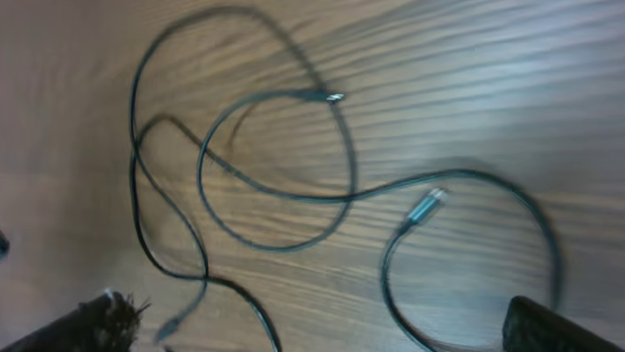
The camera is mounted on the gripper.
Between pixel (443, 224) and pixel (198, 329), the lens is nearest to pixel (443, 224).
Measured point to point, pixel (198, 329) and pixel (616, 235) are 36.2 centimeters apart.
Measured from the camera, the closer of pixel (616, 235) and pixel (16, 30) is pixel (616, 235).
In camera coordinates, pixel (155, 112) has a depth of 37.2 centimeters.
